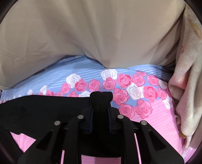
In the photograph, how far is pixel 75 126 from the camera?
0.199 feet

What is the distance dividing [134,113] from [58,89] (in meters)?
0.176

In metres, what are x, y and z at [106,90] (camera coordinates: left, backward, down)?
(-0.008, -0.156, 0.016)

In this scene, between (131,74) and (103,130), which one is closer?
(103,130)

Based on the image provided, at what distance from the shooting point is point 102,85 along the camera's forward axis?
6.49 inches

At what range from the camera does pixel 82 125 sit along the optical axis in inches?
2.66

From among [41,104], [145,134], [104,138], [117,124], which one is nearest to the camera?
[145,134]

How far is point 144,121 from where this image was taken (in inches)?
2.63

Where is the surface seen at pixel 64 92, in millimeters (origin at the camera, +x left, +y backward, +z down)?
(85, -162, 22)

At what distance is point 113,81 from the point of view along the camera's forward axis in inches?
6.62

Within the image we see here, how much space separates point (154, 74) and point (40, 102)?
11.53 inches

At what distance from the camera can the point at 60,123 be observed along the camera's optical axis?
6.3 centimetres

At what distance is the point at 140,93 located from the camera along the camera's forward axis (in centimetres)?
14.8

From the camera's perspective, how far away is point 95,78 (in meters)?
0.175

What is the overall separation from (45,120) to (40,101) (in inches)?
2.05

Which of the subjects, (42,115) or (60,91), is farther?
(60,91)

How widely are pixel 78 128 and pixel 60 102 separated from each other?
0.104 m
